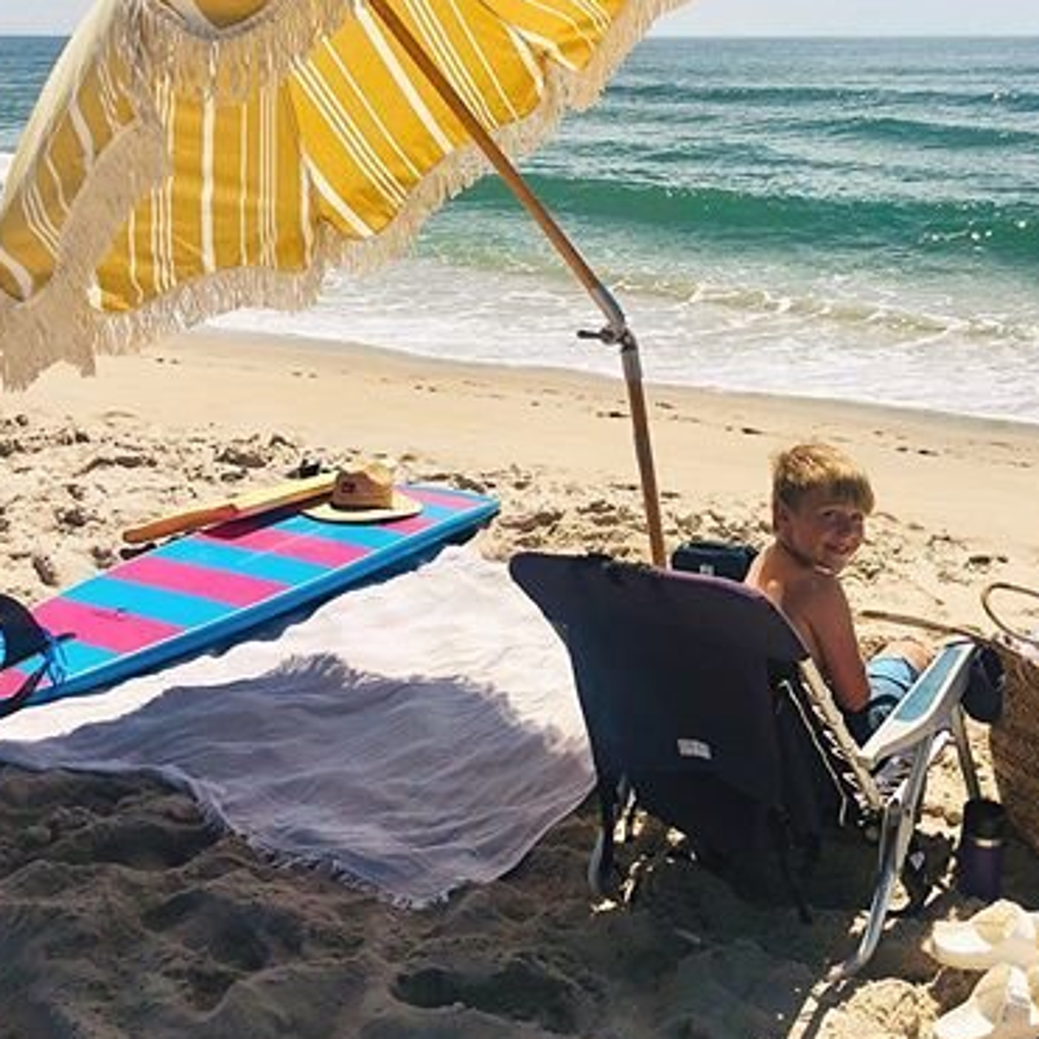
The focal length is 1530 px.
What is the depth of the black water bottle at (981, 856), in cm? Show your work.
Endpoints: (985, 798), (977, 901)
Real span ≈ 24.4 cm
Span in the image = sqrt((985 - 977)^2 + (901 - 798)^2) = 103 px
Depth = focal length * real span / span in the image = 1530 * 24.4 / 103 = 362.4 cm
